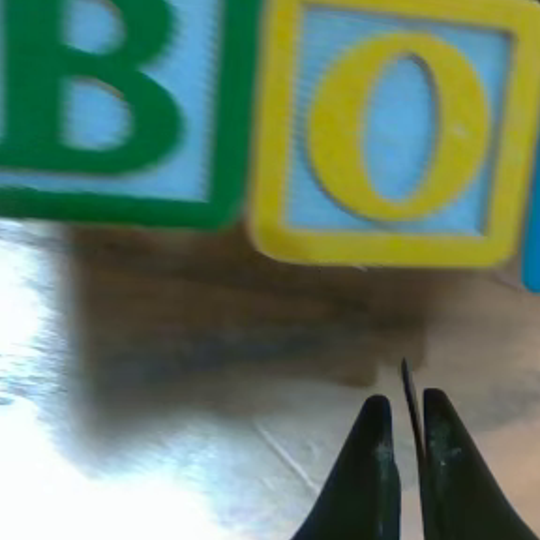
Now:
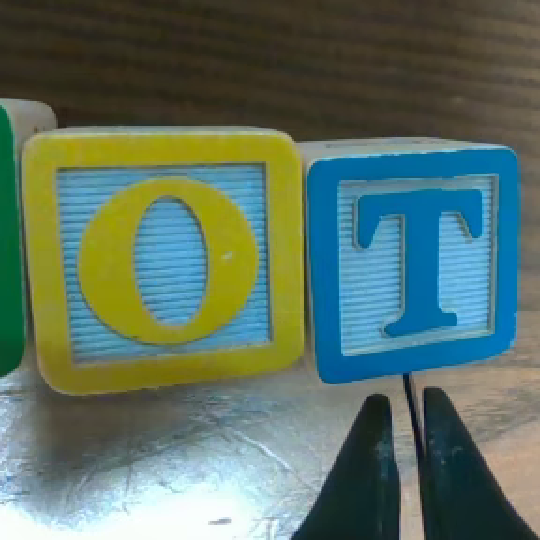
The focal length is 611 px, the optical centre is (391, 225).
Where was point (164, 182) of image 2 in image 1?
[409, 38]
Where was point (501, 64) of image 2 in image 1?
out of view
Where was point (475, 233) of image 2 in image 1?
out of view
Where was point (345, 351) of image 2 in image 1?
out of view
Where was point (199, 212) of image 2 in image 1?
[439, 77]
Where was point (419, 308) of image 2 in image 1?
out of view
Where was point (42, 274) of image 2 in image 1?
[270, 122]
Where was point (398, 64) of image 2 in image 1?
out of view
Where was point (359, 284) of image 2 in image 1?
out of view
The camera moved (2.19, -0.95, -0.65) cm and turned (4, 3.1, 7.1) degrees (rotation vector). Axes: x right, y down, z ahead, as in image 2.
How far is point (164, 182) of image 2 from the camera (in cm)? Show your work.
Match in image 1: (409, 38)
Lens distortion: small
Corrected for the turn = (409, 38) rotated by (-4, -3.1, -7.1) degrees = (356, 85)
Disparity in x = 356 - 164 = 192 px
Pixels from centre = 356 - 391 = -35 px
Depth = (focal length · move right - pixels from centre · move ahead) / disparity = (611 · 2.19 - (-35) · (-0.65)) / 192 = (1338.09 - 22.75) / 192 = 1315.34 / 192 = 6.9 cm
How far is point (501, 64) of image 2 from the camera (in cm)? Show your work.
Match in image 1: out of view, so can't triangulate
Estimated depth ≈ 11.3 cm
